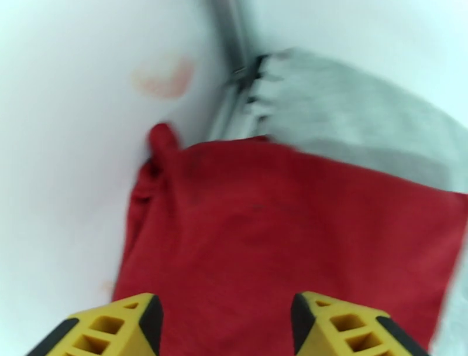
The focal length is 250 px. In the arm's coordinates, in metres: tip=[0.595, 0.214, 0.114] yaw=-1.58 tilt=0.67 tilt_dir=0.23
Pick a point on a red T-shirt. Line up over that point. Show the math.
Red T-shirt: at (293, 235)
Spot straight below the gripper: (251, 270)
Offset right in the picture ≈ 0.030 m
Offset up in the picture ≈ 0.025 m
Picture right, in the arm's axes = (cos(yaw), sin(yaw)) = (cos(-1.58), sin(-1.58)) = (-0.009, -1.000)
Picture up, in the arm's axes = (-sin(yaw), cos(yaw)) = (1.000, -0.009)
Move = offset right × picture right + offset up × picture up = 0.030 × (-0.009, -1.000) + 0.025 × (1.000, -0.009) = (0.025, -0.030) m
New position = tip + move = (0.595, 0.214) + (0.025, -0.030) = (0.620, 0.184) m
Distance to move = √(0.025² + (-0.030)²) = 0.039 m
Lined up already (within 0.02 m)? 0.039 ≥ 0.02, so no
